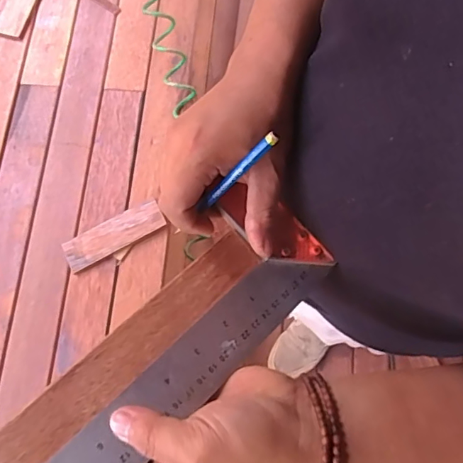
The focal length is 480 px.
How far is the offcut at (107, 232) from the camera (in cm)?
90.7
